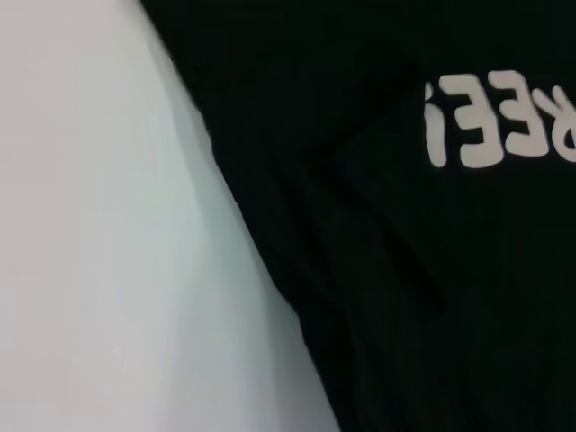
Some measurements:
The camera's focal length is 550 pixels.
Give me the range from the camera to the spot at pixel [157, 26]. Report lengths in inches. 8.9in.
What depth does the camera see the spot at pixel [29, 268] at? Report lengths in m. 0.182m.
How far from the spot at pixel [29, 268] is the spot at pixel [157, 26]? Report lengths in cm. 11.0cm.
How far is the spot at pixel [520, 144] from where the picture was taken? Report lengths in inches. 12.4in.
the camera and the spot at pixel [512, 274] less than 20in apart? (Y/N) Y.
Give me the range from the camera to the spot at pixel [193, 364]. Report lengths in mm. 200mm.
